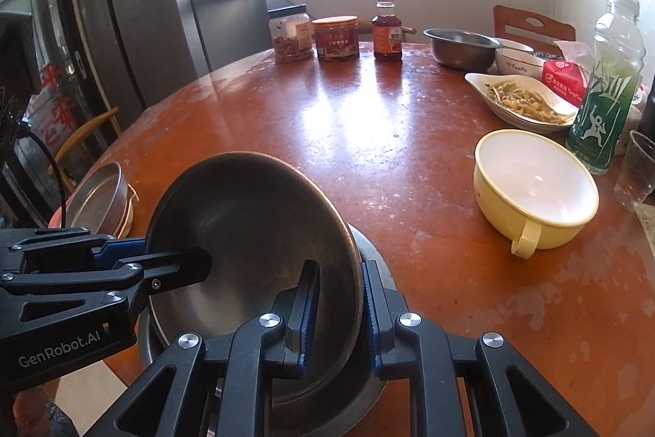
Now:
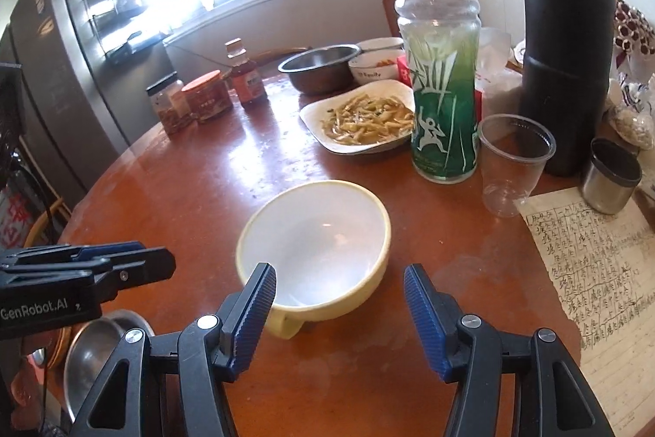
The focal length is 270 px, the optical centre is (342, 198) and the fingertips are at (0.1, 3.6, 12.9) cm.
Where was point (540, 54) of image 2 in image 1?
out of view
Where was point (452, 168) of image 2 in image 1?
[598, 162]
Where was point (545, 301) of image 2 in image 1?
[654, 275]
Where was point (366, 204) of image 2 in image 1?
[569, 163]
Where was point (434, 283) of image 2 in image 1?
[598, 240]
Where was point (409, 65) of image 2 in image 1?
[587, 71]
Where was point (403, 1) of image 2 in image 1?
[607, 26]
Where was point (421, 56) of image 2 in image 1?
[608, 69]
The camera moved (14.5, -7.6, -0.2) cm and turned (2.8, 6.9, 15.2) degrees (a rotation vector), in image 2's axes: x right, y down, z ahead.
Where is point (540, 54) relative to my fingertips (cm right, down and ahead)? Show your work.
Match in image 1: out of view, so can't triangulate
Depth ≈ 17.0 cm
Right of the camera ≈ 18.1 cm
Down from the camera ≈ -13.2 cm
From the fingertips = (right, down, depth) - fingertips = (18.1, -13.2, 17.0) - (0.1, 3.6, 12.9) = (18.0, -16.8, 4.1) cm
Would the fingertips close on that exact spot? no
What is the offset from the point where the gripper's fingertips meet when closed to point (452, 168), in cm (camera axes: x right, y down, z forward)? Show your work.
Match in image 1: (598, 162)
Lens distortion: too large to triangulate
Depth ≈ 23.5 cm
Right of the camera ≈ 10.2 cm
Down from the camera ≈ -2.8 cm
From the fingertips = (right, down, depth) - fingertips = (10.2, -2.8, 23.5) - (0.1, 3.6, 12.9) = (10.1, -6.4, 10.6) cm
Would the fingertips close on that exact spot? no
